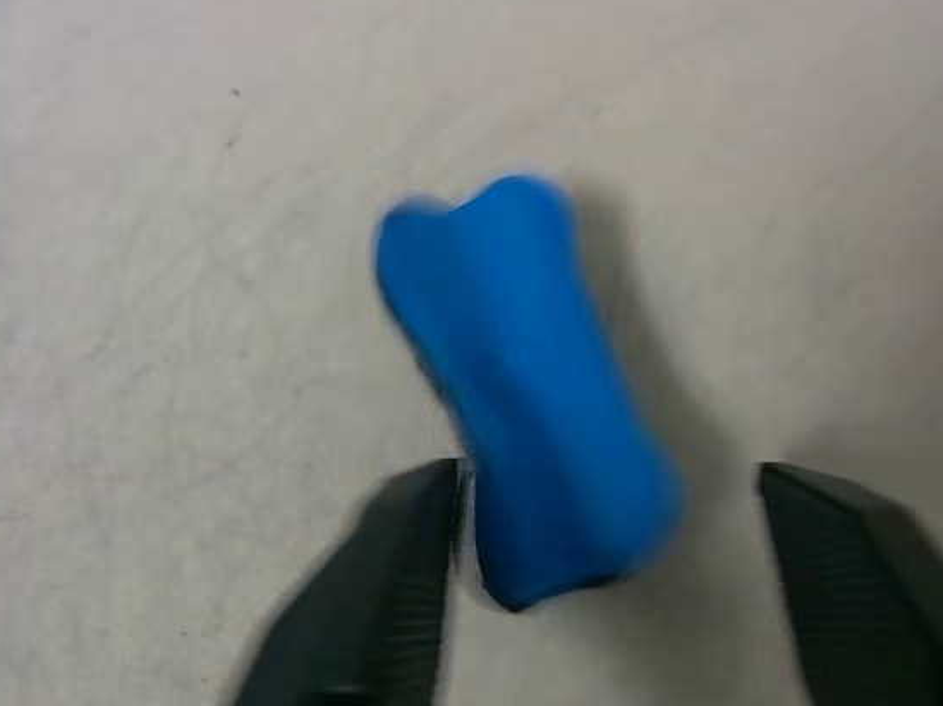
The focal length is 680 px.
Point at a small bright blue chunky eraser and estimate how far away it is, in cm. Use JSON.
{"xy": [577, 499], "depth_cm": 9.8}
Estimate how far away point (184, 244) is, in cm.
14.3
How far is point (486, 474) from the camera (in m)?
0.105
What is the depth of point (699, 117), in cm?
13.7
